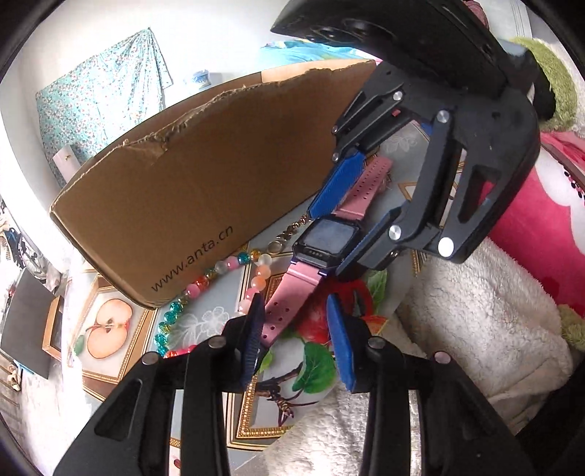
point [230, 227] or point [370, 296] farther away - Point [230, 227].
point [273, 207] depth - 17.4 cm.
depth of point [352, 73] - 14.7 cm.
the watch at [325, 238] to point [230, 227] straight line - 6.8 cm.
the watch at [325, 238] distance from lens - 14.2 cm.
